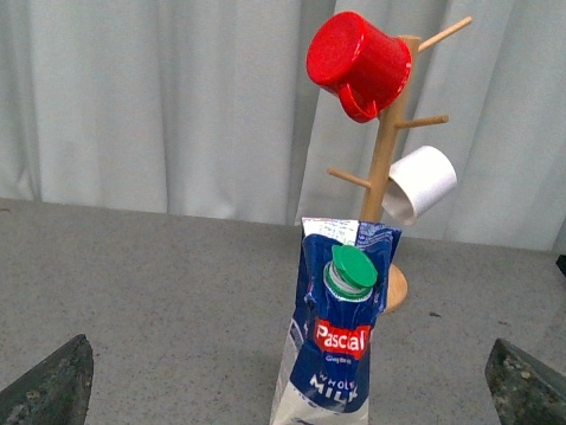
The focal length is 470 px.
TCP lateral offset to the red mug: Right by 92 millimetres
Wrist image vertical direction from the gripper's centerline for the red mug: Up
fingertip plane to the red mug: 352 millimetres
